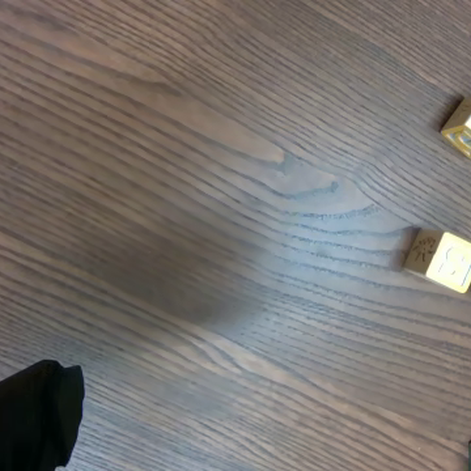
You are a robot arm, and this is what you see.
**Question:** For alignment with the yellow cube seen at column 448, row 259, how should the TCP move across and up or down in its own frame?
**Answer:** Right 0.106 meters / down 0.055 meters.

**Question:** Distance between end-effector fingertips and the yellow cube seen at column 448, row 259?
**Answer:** 0.198 meters.

